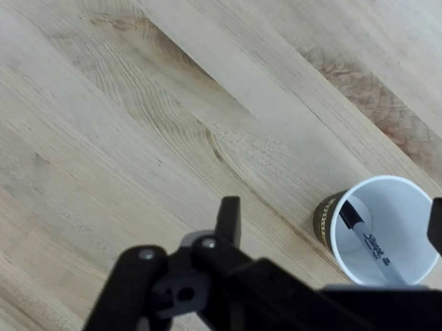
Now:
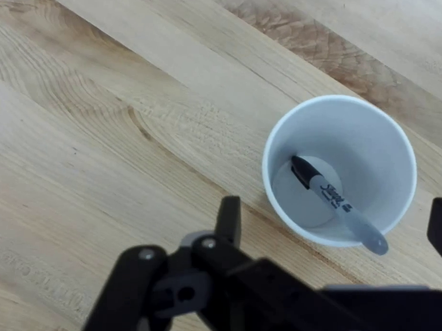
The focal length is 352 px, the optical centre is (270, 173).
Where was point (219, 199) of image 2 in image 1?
[271, 218]
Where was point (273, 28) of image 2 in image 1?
[335, 76]
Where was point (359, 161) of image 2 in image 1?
[394, 215]
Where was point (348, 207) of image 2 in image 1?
[387, 261]
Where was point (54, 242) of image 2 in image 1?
[138, 236]
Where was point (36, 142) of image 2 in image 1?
[128, 151]
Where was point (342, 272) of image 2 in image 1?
hidden
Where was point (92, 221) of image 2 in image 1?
[168, 223]
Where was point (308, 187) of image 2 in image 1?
[350, 227]
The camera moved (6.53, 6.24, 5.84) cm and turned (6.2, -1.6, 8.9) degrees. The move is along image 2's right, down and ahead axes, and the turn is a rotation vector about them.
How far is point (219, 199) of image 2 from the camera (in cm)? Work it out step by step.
Same point in image 1: (271, 218)
Lens distortion: small
Without the rotation = (271, 218) rotated by (-6.2, 1.6, -8.9) degrees = (291, 256)
Disparity in x = 291 - 219 = 72 px
Pixels from centre = 291 - 270 = 21 px
Depth = (focal length · move right - pixels from centre · move ahead) / disparity = (352 · 6.53 - 21 · 5.84) / 72 = (2298.56 - 122.64) / 72 = 2175.92 / 72 = 30.2 cm
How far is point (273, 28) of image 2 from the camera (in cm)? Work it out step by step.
Same point in image 1: (335, 76)
Lens distortion: small
Without the rotation = (335, 76) rotated by (-6.2, 1.6, -8.9) degrees = (331, 106)
Disparity in y = 106 - 28 = 78 px
Pixels from centre = 106 - 173 = -67 px
Depth = (focal length · move down - pixels from centre · move ahead) / disparity = (352 · 6.24 - (-67) · 5.84) / 78 = (2196.48 - (-391.28)) / 78 = 2587.76 / 78 = 33.2 cm
